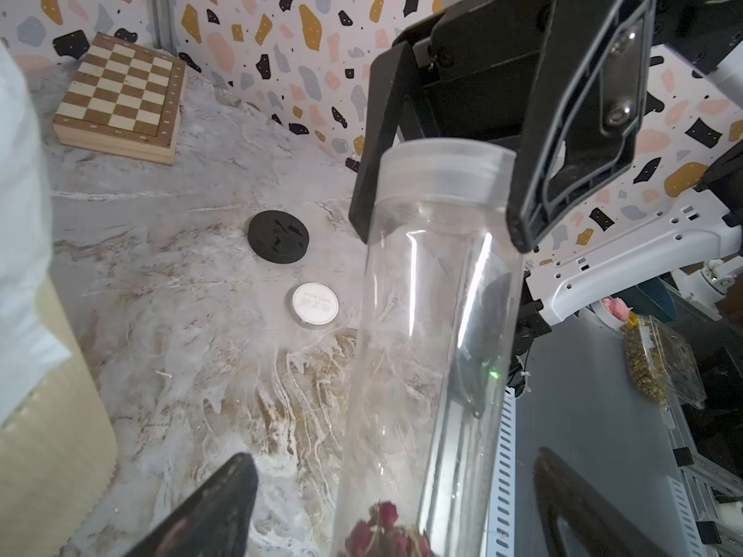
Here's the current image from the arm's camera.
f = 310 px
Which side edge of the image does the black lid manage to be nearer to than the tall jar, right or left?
left
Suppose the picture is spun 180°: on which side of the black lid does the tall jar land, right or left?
left
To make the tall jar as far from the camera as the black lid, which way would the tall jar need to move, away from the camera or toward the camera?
away from the camera
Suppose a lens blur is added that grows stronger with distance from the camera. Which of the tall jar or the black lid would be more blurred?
the black lid
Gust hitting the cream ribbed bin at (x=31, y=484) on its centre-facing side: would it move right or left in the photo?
left
